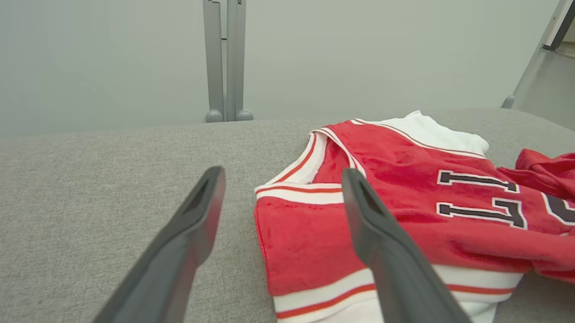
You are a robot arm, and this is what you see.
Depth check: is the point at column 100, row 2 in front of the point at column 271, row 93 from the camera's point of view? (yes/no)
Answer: Yes
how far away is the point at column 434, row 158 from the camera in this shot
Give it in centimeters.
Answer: 26
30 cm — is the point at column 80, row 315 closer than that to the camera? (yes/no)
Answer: Yes
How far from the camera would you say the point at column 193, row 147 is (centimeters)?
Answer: 30
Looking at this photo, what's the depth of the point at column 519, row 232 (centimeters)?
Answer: 16
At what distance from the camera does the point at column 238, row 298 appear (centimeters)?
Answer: 17
